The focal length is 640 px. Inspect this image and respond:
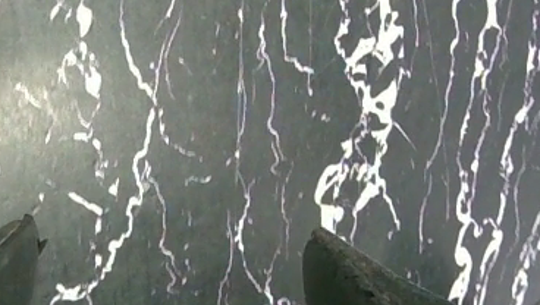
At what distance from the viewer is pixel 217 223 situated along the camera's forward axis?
277mm

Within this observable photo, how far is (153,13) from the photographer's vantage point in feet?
0.723

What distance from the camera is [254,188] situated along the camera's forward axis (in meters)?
0.287

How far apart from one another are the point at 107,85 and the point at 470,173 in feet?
0.940

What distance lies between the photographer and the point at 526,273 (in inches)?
22.14

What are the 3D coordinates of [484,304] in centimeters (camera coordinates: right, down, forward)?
(16.4, 11.8, 52.1)

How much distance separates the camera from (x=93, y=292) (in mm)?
239

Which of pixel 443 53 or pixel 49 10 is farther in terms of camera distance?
pixel 443 53

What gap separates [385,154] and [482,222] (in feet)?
0.493

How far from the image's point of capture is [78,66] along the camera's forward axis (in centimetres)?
20.5

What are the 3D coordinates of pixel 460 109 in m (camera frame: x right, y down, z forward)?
(0.110, -0.026, 0.397)

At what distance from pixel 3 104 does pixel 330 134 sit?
0.167 m

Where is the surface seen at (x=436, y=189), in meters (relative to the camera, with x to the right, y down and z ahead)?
(0.100, 0.023, 0.407)

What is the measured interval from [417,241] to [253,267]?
145 mm

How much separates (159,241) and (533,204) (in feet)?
1.193

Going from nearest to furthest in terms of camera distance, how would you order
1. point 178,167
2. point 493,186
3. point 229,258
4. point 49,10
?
1. point 49,10
2. point 178,167
3. point 229,258
4. point 493,186

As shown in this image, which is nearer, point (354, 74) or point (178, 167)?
point (178, 167)

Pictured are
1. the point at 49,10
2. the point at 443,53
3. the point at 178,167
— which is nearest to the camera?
the point at 49,10

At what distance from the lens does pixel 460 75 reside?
38.5 cm

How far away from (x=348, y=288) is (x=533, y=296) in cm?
53.8

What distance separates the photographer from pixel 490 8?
384 mm

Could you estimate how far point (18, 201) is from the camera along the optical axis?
20.4 centimetres

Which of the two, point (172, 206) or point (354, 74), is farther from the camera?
point (354, 74)
